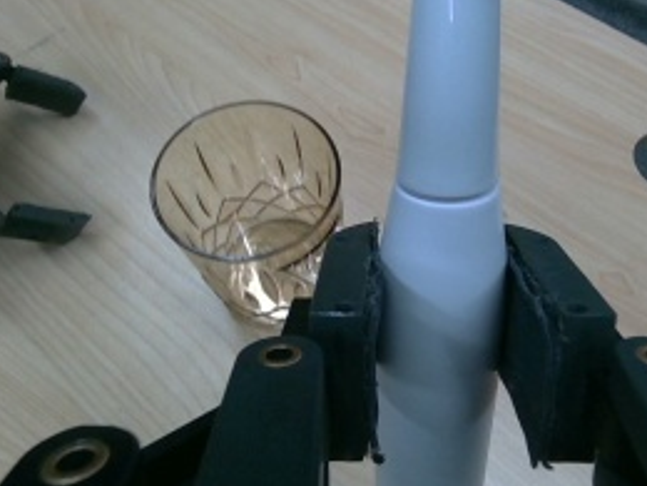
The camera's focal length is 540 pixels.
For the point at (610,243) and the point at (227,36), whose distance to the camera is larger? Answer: the point at (227,36)
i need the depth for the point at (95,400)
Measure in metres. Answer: 0.293 m
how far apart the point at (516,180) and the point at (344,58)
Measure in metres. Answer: 0.151 m
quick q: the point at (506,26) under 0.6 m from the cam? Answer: yes
